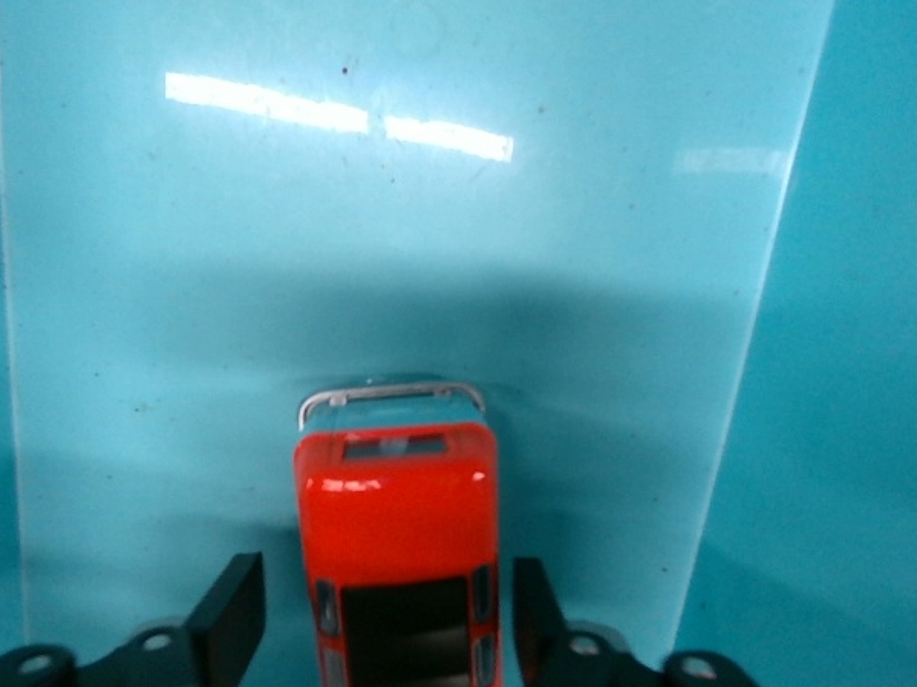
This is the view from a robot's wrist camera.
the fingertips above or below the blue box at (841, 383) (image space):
Below.
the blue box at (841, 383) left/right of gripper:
Right.
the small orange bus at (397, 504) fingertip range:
4.6 cm.
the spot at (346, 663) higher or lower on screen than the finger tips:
Lower.
